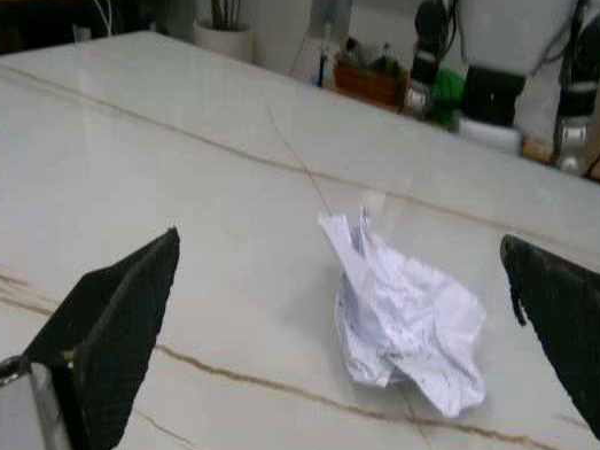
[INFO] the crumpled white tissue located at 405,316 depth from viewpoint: 0.285 m.
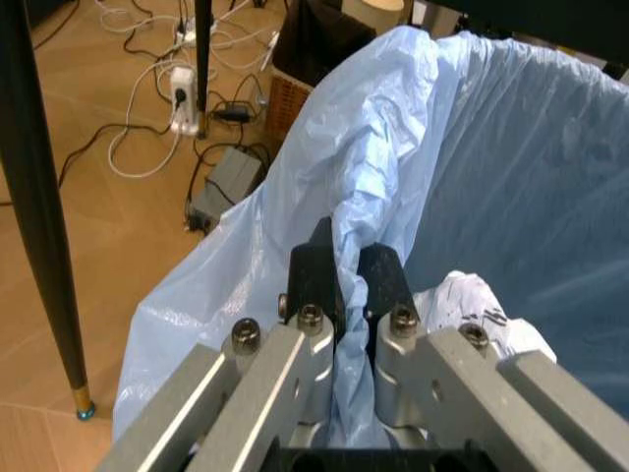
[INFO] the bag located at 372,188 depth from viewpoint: 0.107 m.
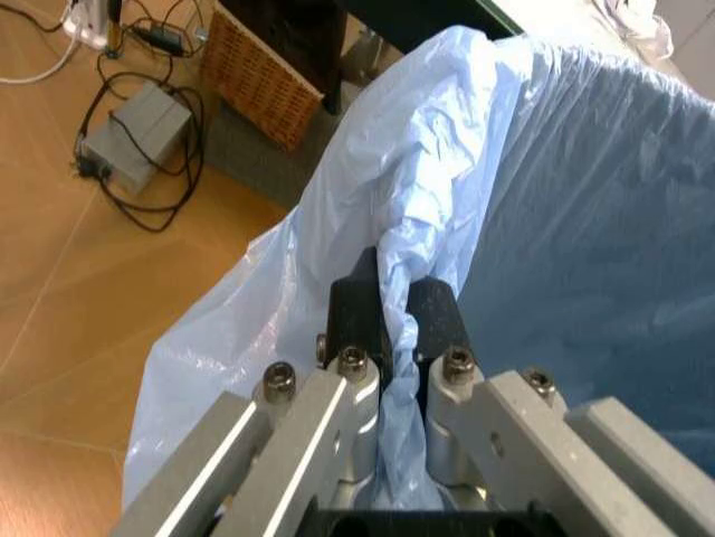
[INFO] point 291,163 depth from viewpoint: 0.990 m.
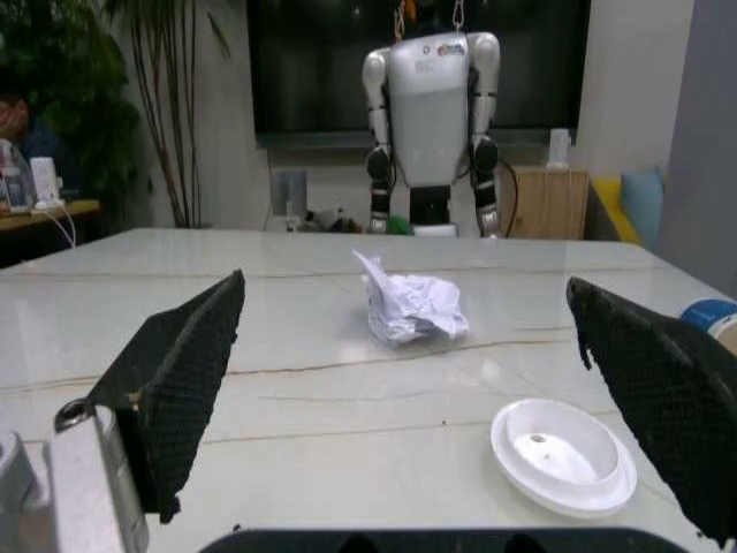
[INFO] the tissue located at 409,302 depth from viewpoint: 0.451 m.
